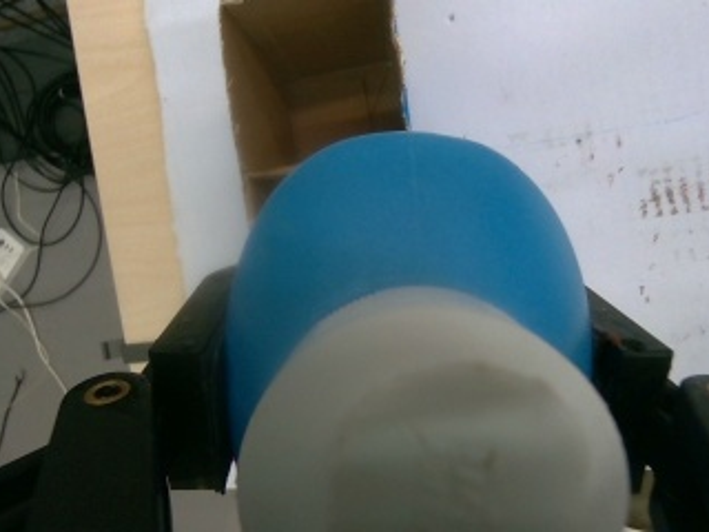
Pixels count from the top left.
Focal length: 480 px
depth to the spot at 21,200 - 47.4 inches
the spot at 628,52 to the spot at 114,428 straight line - 18.3 inches
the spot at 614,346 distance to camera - 3.1 inches
